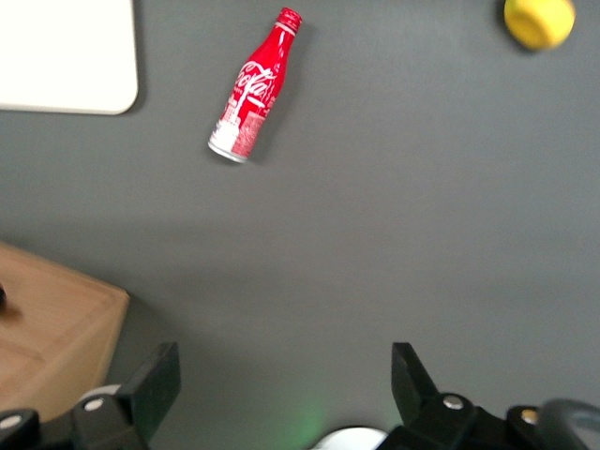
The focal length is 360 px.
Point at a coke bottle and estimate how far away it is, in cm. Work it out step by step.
Position in the image: (252, 87)
Edge pixels: (238, 74), (279, 93)
Size in the image = √((279 - 238)² + (93 - 74)²) = 45 px
Actual size ≈ 5.2 cm
Depth = focal length · actual size / size in the image = 360 · 5.2 / 45 = 41.6 cm
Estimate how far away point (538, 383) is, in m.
0.593
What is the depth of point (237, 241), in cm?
51.8
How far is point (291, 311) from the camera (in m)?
0.549
